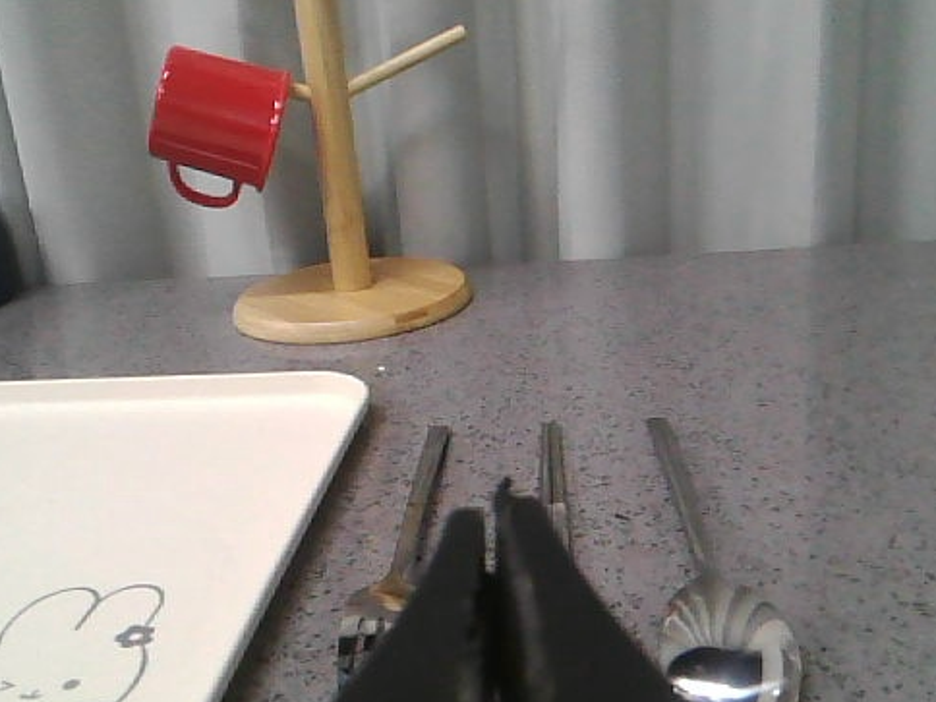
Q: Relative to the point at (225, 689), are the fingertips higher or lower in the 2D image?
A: Higher
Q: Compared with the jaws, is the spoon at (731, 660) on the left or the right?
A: Right
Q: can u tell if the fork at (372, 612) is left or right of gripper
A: Left
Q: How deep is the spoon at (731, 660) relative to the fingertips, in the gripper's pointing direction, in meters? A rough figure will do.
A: 0.11 m
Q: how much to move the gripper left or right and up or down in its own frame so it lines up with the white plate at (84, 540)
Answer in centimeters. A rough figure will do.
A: Left 15 cm, then down 13 cm
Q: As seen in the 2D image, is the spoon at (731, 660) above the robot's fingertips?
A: No
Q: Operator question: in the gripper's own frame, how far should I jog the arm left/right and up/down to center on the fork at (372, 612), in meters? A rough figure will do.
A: Left 0.03 m, then down 0.10 m
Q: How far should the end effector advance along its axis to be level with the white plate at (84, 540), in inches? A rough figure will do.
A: 8 in
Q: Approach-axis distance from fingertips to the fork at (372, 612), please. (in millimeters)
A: 128 mm
